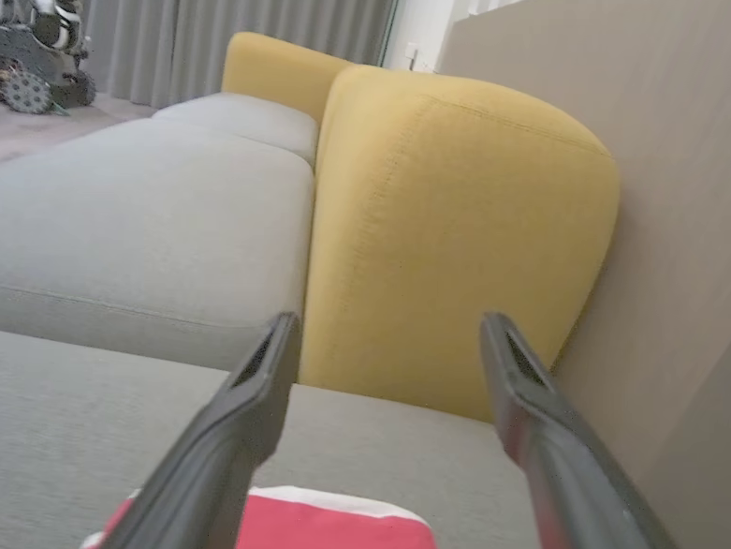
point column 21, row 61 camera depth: 246.0 centimeters
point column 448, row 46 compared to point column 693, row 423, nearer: point column 693, row 423
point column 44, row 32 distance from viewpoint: 239.5 centimeters
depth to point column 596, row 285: 54.4 centimeters
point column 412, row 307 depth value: 50.5 centimeters
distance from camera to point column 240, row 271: 67.0 centimeters
